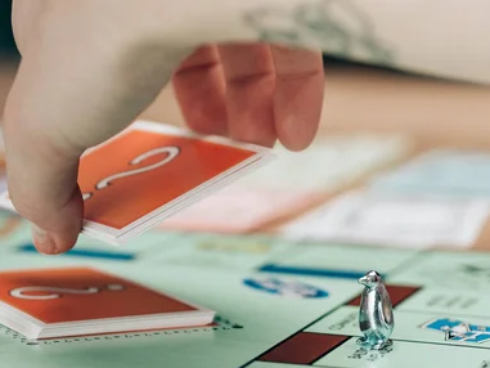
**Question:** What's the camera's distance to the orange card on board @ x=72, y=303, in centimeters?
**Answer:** 67.4 centimeters

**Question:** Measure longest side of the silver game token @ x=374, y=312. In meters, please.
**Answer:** 0.022 meters

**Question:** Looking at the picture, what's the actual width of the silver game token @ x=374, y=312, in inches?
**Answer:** 0.4 inches

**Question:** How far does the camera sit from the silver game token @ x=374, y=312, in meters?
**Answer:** 0.635 meters

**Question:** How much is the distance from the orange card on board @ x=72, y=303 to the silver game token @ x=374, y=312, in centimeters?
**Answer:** 9.9 centimeters

